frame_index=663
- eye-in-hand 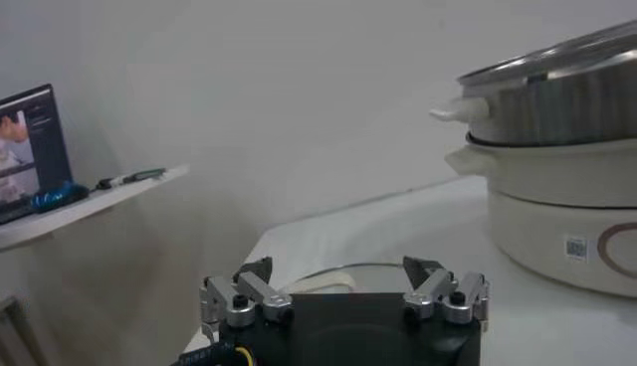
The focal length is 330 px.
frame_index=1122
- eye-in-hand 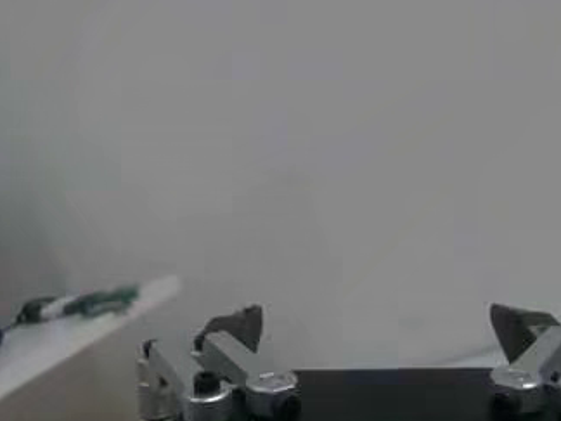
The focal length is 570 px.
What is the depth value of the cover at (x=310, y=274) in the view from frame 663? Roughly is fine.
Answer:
0.50 m
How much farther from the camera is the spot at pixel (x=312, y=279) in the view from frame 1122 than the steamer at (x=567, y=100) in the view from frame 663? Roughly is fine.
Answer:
0.48 m
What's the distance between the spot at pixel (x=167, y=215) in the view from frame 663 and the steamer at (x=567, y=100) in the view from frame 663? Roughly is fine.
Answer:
0.83 m
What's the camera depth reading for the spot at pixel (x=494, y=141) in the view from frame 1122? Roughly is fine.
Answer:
0.63 m
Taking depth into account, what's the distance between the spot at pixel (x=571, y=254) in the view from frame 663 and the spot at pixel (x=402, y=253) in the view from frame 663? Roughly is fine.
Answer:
0.21 m
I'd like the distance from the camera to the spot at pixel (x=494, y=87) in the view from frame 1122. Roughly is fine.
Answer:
0.62 m
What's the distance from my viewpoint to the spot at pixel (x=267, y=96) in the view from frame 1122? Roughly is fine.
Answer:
0.71 m
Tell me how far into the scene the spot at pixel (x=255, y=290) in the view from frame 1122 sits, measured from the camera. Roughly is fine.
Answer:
0.76 m
